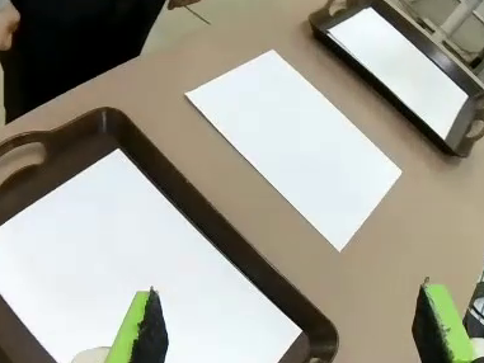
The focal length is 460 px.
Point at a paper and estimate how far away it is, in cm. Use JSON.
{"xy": [272, 114], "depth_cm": 66.6}
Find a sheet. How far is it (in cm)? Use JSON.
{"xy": [369, 37], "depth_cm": 90.3}
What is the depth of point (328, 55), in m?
0.815
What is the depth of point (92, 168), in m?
0.491
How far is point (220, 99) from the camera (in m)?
0.639
